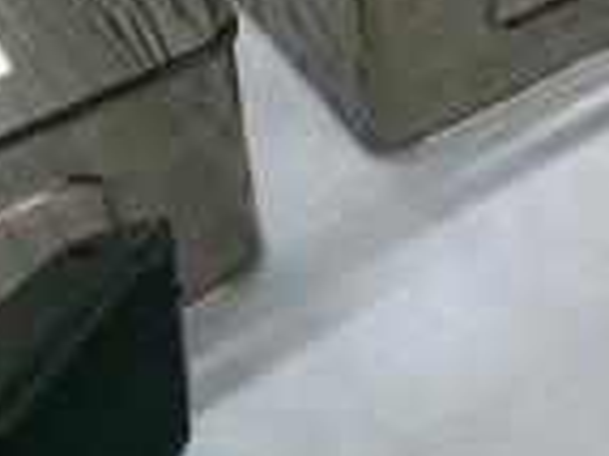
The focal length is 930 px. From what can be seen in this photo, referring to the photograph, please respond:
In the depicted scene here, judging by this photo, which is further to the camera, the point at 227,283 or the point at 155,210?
the point at 227,283

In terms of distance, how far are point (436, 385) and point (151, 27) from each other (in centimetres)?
10.7

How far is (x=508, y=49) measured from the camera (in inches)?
9.63

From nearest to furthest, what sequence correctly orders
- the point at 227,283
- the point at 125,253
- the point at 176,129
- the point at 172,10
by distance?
the point at 125,253
the point at 176,129
the point at 172,10
the point at 227,283

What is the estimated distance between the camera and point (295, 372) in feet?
0.716

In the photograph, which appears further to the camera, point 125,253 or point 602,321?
point 602,321

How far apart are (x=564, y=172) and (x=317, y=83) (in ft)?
0.244

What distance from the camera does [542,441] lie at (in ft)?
0.664

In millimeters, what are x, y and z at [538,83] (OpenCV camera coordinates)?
(70, -43, 268)

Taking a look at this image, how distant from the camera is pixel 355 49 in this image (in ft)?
0.751

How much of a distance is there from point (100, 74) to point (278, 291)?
3.59 inches

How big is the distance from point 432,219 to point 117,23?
0.097m

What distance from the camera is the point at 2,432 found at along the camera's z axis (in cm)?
6.6

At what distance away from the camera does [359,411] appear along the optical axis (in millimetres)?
211

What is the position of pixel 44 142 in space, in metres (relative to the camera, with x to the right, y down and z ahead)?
(-0.043, -0.015, 0.167)

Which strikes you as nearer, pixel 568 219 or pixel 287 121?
pixel 568 219

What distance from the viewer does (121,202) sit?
0.189 metres

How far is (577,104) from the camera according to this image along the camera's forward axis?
26.2cm

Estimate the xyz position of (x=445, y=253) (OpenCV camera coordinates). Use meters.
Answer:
(0.036, 0.007, 0.235)

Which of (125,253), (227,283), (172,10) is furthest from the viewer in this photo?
(227,283)

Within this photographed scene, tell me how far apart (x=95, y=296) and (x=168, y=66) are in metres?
0.096

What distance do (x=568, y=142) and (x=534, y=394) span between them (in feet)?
0.262

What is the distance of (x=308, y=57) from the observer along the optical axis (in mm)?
263
